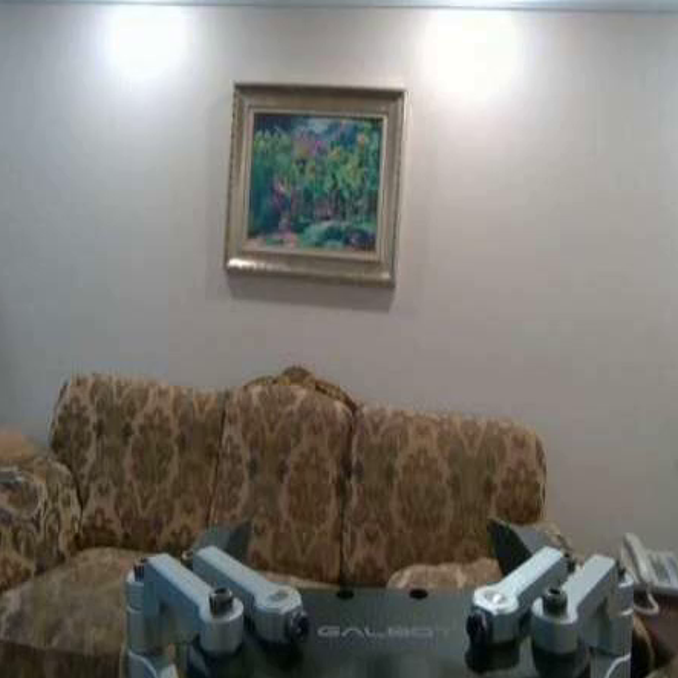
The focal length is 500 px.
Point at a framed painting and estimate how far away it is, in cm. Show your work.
Position in the image: (314, 181)
Endpoints: (229, 180), (398, 189)
Apparent span = √((398 - 229)² + (189 - 180)²) = 169 px
Real span ≈ 77.1 cm
Distance = focal length × real span / apparent span = 500 × 77.1 / 169 = 228.1 cm
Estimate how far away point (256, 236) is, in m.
2.270
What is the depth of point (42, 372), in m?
2.400
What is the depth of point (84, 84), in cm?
237.9
